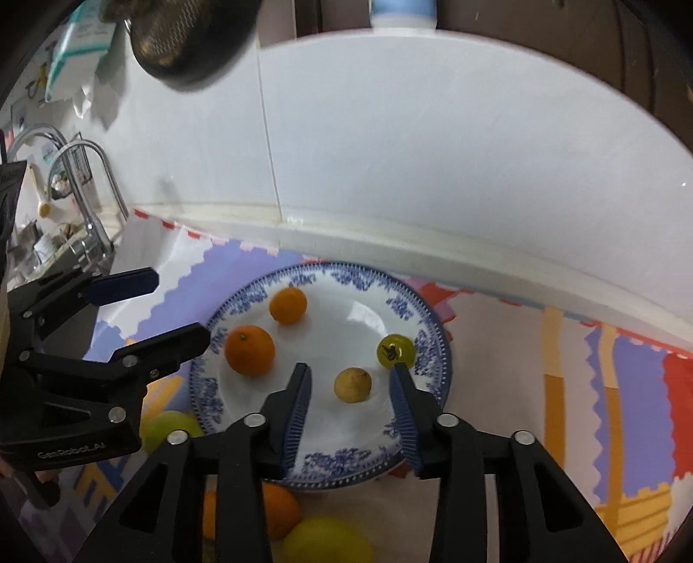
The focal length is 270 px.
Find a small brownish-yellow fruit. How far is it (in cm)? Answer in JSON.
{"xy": [352, 383], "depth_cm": 17.7}
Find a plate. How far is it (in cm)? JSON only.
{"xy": [357, 305], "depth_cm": 25.2}
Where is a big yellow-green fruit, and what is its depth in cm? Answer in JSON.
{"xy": [157, 427], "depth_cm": 12.6}
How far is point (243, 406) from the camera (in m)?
0.182
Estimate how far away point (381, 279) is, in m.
0.265
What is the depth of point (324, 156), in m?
0.229
